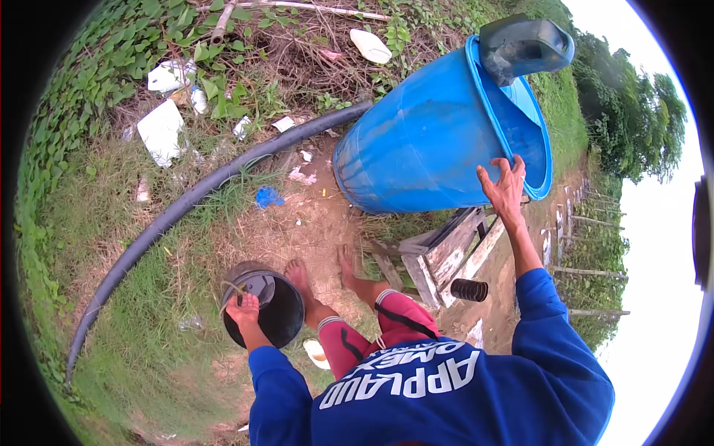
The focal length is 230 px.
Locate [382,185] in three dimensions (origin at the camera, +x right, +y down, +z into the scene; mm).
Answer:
(82, -191, 910)

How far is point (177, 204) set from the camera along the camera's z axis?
0.706 m

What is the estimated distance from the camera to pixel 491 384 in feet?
0.587

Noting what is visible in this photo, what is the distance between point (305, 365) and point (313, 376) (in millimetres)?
128

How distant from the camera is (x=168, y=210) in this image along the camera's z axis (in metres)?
0.697

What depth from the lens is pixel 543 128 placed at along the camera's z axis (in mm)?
646

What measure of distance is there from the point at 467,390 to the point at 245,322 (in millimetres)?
591

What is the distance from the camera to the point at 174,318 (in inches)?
25.64

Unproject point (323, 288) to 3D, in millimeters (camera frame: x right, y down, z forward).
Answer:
(-211, 301, 1200)

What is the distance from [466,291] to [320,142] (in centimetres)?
104.1

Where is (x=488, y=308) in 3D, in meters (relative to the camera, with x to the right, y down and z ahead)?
(1.748, 1.052, 2.692)

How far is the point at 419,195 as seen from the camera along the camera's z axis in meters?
0.884

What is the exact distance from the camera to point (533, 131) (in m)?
0.698

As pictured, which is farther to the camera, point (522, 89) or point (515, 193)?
point (522, 89)

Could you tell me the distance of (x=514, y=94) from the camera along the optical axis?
1.811ft

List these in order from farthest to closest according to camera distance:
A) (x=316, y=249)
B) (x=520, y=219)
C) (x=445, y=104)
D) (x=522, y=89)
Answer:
(x=316, y=249) > (x=522, y=89) > (x=445, y=104) > (x=520, y=219)

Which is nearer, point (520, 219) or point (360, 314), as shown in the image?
point (520, 219)

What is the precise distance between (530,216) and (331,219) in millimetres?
3884

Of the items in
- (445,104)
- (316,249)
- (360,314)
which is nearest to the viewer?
(445,104)

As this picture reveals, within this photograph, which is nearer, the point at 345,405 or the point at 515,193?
the point at 345,405

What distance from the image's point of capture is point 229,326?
0.630 metres

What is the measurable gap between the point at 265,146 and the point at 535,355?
41.96 inches

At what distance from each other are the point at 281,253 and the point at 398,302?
0.653m
